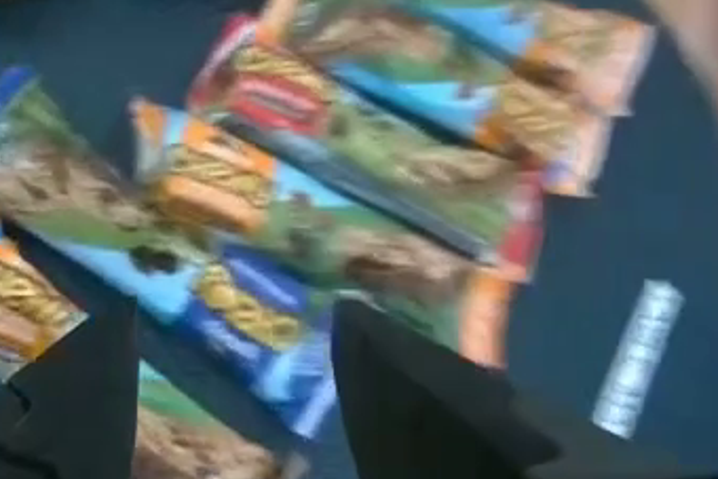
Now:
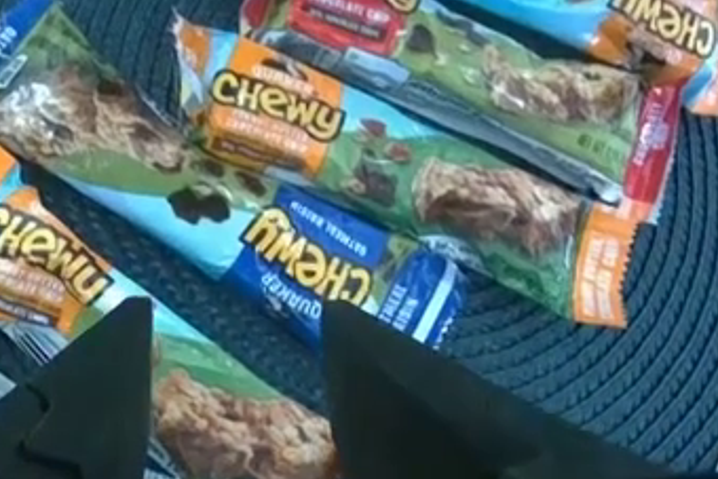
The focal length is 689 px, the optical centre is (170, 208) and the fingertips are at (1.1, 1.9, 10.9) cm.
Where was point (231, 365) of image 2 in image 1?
[180, 398]
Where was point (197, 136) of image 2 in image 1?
[153, 200]
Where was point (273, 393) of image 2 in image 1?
[215, 423]
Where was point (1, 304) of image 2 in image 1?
out of view
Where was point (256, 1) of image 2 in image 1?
[202, 85]
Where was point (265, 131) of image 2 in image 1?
[211, 198]
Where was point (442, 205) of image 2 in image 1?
[357, 265]
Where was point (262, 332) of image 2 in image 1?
[205, 371]
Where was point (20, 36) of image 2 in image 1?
[1, 107]
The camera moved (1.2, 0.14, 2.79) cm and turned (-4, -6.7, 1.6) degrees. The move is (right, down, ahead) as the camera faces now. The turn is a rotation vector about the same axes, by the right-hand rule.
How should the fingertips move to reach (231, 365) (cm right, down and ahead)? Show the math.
Match in image 1: (180, 398)
Lens distortion: small
With the camera's turn undone = (180, 398) rotated by (4, 6.7, -1.6) degrees = (265, 347)
Disparity in x = 265 - 231 = 34 px
Pixels from centre = 265 - 170 = 95 px
Depth = (focal length * move right - pixels from centre * move ahead) / disparity = (689 * 1.2 - 95 * 2.79) / 34 = (826.8 - 265.05) / 34 = 561.75 / 34 = 16.5 cm
Right of the camera = (x - centre x) * depth / focal length = (231 - 170) * 16.5 / 689 = 1.5 cm
Down from the camera = (y - centre y) * depth / focal length = (365 - 208) * 16.5 / 689 = 3.8 cm
Offset = (right, down, depth) - fingertips = (1.5, 3.8, 16.5) - (1.1, 1.9, 10.9) = (0.4, 1.9, 5.6) cm
Would closing now pinch that exact spot? no
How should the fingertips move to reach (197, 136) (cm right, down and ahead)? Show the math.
Match in image 1: (153, 200)
Lens distortion: small
With the camera's turn undone = (153, 200) rotated by (4, 6.7, -1.6) degrees = (233, 151)
Disparity in x = 233 - 197 = 36 px
Pixels from centre = 233 - 170 = 63 px
Depth = (focal length * move right - pixels from centre * move ahead) / disparity = (689 * 1.2 - 63 * 2.79) / 36 = (826.8 - 175.77) / 36 = 651.03 / 36 = 18.1 cm
Right of the camera = (x - centre x) * depth / focal length = (197 - 170) * 18.1 / 689 = 0.7 cm
Down from the camera = (y - centre y) * depth / focal length = (136 - 208) * 18.1 / 689 = -1.9 cm
Offset = (right, down, depth) - fingertips = (0.7, -1.9, 18.1) - (1.1, 1.9, 10.9) = (-0.4, -3.8, 7.2) cm
Would closing now pinch that exact spot? no
